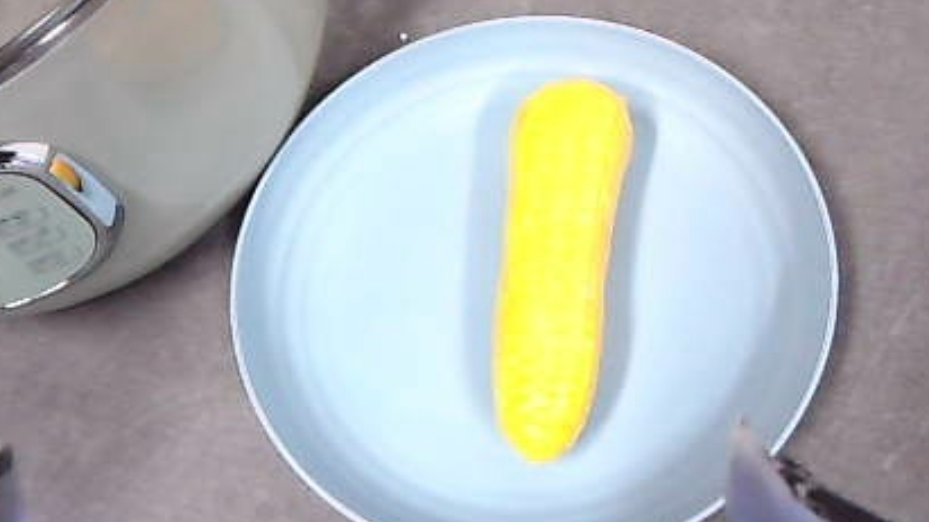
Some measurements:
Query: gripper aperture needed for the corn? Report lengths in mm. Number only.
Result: 34
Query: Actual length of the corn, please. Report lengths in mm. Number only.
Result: 130
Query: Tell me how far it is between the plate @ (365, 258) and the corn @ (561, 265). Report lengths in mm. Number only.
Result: 83
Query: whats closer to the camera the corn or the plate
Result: corn
